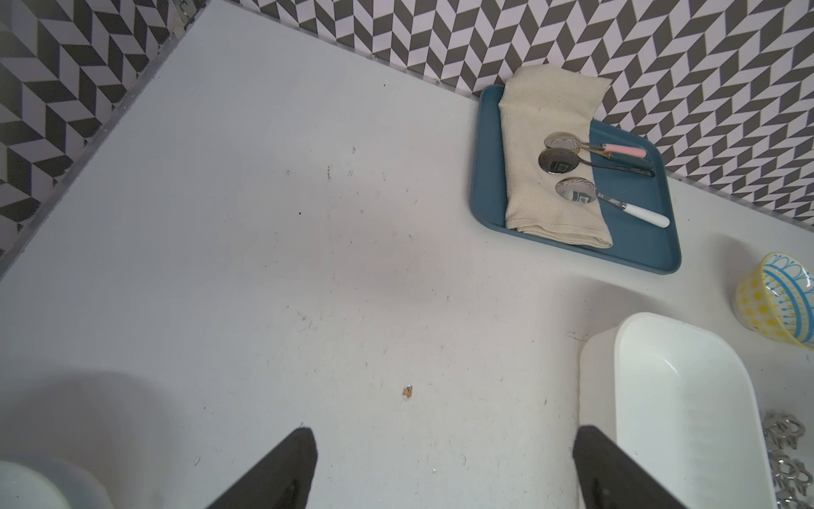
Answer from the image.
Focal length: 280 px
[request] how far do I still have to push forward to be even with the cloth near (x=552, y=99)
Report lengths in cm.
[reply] 39.5
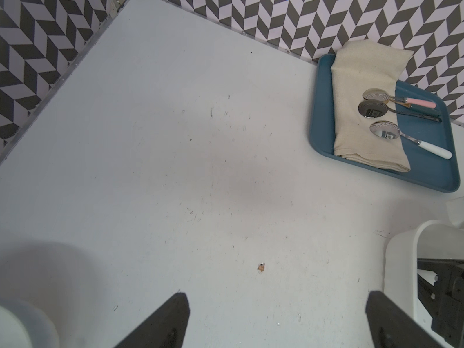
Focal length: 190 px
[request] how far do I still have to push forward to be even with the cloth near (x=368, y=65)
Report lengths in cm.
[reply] 38.0
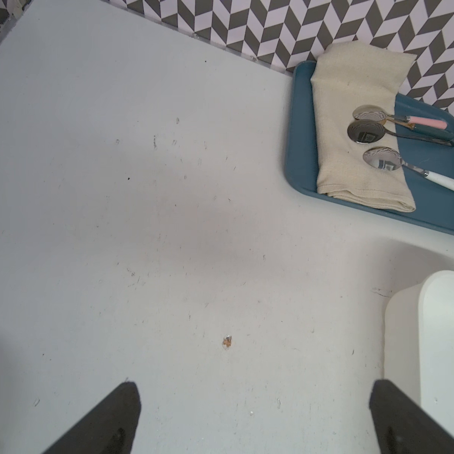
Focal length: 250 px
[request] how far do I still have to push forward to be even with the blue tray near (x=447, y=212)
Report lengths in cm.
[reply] 30.1
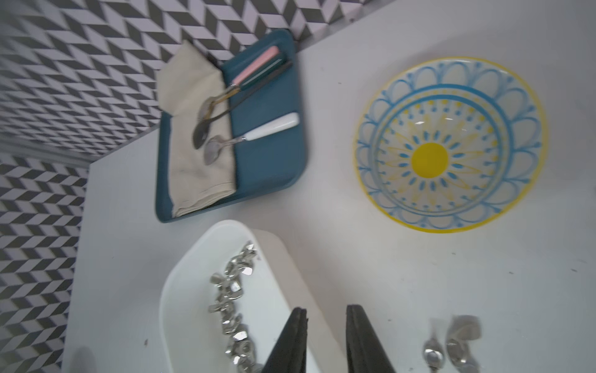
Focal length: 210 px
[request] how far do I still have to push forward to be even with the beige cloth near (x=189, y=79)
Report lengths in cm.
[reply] 31.3
